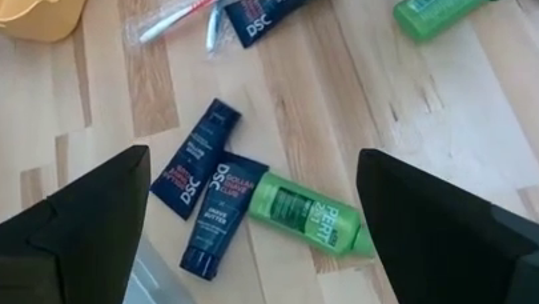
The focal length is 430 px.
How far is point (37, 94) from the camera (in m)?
0.46
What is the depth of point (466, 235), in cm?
6.6
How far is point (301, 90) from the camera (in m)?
0.38
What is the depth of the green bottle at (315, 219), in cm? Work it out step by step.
Physical span ≈ 3.5 cm
Endpoints: (306, 240), (326, 197)
Span in the image = √((326 - 306)² + (240 - 197)²) = 47 px
Distance = focal length × physical span / span in the image = 430 × 3.5 / 47 = 32.0 cm
